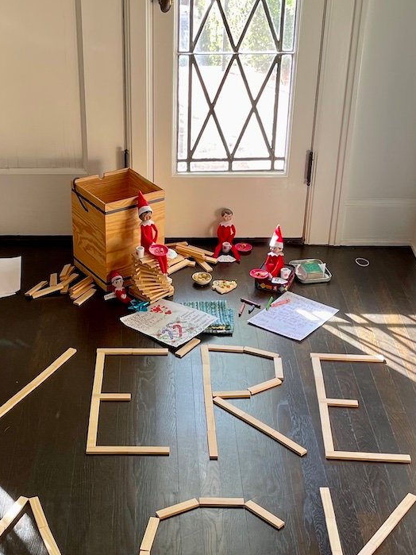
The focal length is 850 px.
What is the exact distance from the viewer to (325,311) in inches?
129

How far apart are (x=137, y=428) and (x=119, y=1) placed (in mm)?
1713

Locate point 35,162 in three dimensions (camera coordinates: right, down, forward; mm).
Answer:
(-733, -484, 3617)

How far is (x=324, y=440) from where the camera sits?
2.55 m

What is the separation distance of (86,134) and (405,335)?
60.0 inches

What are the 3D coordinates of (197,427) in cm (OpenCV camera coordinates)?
(-3, 46, 259)

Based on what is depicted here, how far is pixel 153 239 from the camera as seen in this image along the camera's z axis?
3.30 meters

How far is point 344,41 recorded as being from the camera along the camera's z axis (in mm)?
3419

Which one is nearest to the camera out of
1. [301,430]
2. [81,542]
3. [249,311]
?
[81,542]

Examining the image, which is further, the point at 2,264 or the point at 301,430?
the point at 2,264

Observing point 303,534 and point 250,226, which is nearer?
point 303,534

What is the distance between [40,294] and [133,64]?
3.21 ft

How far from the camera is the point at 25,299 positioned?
3.28m

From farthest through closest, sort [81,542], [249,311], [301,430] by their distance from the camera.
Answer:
[249,311], [301,430], [81,542]

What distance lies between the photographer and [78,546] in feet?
6.96

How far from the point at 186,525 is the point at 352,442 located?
24.5 inches

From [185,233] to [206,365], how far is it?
3.39 feet

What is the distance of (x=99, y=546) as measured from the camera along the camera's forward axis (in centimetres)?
212

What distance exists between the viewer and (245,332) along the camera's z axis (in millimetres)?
3113

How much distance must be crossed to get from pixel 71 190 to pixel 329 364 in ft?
4.24

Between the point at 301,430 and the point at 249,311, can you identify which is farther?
the point at 249,311

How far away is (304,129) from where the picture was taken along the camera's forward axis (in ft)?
11.7

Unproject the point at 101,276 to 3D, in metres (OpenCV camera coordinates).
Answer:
(-0.42, 0.00, 3.35)
